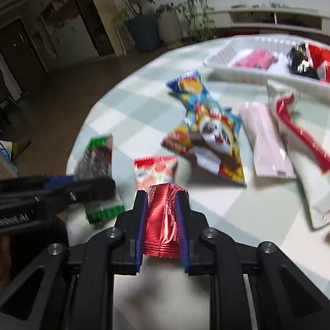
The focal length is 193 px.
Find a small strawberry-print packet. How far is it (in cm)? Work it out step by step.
Position in the image: (155, 173)
Opposite edges: (134, 174), (175, 171)
Span in pixels = √((175 − 134)² + (174 − 171)²) = 41 px
Physical span ≈ 3.8 cm
Depth = focal length × physical span / span in pixels = 193 × 3.8 / 41 = 17.9 cm
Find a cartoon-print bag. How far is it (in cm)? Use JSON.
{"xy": [210, 143], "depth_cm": 14.7}
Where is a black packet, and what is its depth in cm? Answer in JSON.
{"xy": [301, 62], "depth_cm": 22.1}
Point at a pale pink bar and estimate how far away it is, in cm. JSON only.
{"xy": [266, 143], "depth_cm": 16.0}
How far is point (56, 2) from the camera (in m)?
2.583
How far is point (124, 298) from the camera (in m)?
0.107
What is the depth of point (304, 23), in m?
1.213
